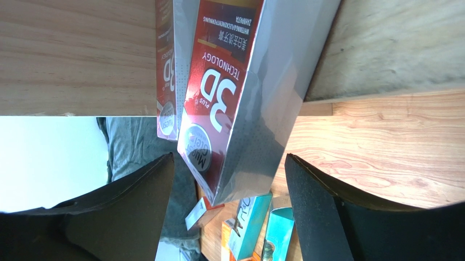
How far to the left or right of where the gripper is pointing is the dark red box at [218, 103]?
left 0.5 centimeters
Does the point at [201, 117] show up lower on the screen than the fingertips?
no
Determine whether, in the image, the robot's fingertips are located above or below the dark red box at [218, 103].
below
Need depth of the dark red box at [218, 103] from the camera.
~11.6 centimeters
